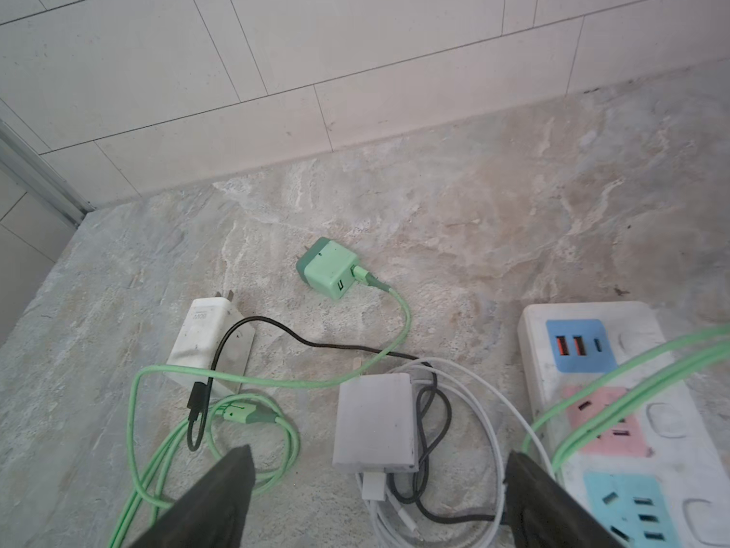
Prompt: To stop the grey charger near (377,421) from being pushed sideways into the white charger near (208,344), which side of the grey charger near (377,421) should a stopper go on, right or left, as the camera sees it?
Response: left

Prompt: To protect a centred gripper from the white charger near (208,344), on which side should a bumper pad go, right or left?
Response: left

